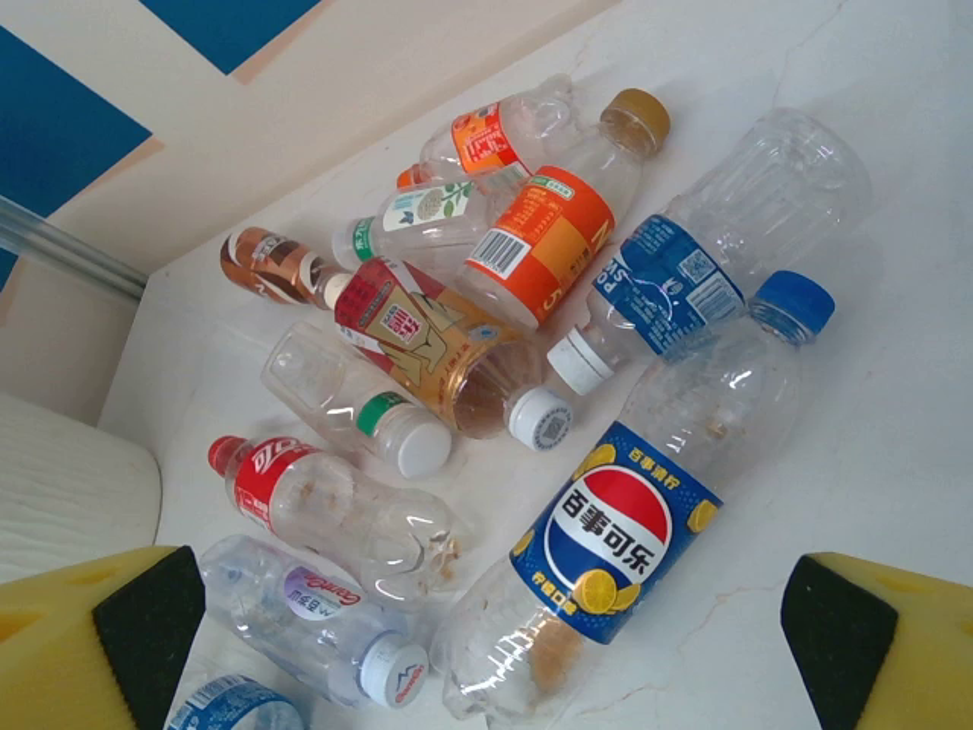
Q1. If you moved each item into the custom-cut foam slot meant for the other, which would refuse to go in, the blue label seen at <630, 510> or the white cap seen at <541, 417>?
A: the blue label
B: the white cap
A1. A

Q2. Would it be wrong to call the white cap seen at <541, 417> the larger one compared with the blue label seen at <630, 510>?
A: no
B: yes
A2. B

